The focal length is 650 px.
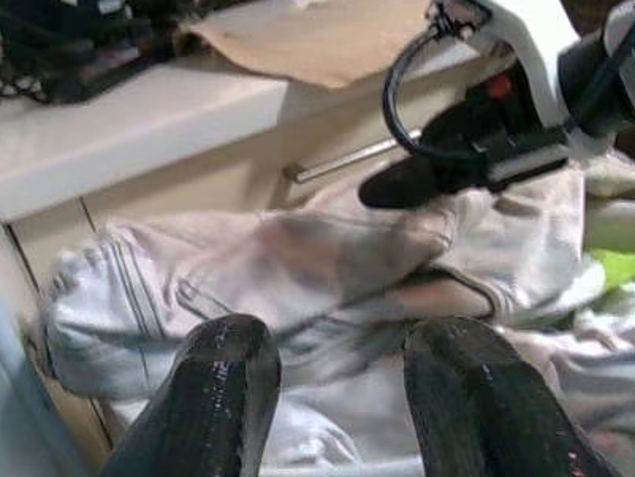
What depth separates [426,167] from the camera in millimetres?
342

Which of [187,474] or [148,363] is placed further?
[148,363]

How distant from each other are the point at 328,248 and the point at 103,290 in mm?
136

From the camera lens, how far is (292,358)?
0.349 metres

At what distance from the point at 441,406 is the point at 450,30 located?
0.268 meters

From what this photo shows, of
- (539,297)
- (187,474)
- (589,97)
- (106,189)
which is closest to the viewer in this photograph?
(187,474)

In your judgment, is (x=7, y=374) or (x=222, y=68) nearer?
(x=7, y=374)

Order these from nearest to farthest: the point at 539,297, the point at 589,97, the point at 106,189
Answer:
the point at 589,97
the point at 539,297
the point at 106,189

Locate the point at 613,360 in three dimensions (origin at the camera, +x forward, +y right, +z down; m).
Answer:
(0.308, 0.139, 0.058)

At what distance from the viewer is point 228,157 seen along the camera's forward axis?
0.582 meters

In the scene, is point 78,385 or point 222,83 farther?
point 222,83

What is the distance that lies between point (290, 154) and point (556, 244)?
28.4cm

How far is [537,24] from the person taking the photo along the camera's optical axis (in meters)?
0.302

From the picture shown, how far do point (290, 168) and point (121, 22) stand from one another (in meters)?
0.316

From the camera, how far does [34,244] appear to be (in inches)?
20.51

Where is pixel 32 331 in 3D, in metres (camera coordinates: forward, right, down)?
(0.339, -0.155, 0.051)

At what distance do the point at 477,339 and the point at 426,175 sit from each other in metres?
0.263

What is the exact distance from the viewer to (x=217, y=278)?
0.344m

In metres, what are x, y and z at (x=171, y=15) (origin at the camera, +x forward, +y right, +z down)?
(0.780, -0.175, -0.265)

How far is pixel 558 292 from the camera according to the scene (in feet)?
1.309

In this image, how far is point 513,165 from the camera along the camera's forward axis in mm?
323

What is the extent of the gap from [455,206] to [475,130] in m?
0.081

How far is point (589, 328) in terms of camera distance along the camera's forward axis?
0.368 metres
